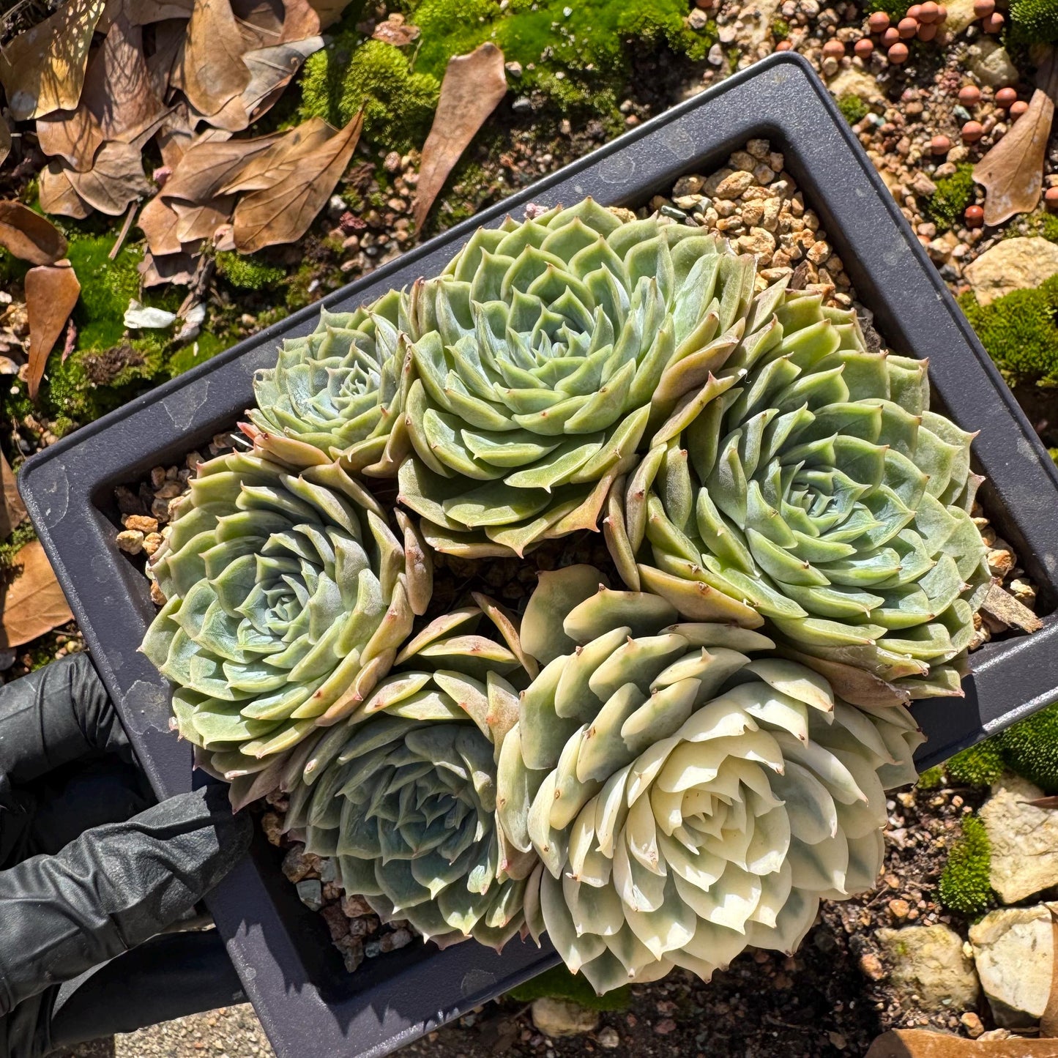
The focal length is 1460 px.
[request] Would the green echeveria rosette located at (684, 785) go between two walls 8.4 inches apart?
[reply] Yes.
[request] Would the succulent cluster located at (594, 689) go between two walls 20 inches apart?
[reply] Yes.
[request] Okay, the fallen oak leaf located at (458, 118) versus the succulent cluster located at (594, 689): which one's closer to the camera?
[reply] The succulent cluster.
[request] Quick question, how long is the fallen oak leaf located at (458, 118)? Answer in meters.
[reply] 0.062 meters.
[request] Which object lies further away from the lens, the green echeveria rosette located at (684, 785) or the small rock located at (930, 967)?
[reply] The small rock.
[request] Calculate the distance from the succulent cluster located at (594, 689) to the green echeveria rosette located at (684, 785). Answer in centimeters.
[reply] 2.8 centimeters.
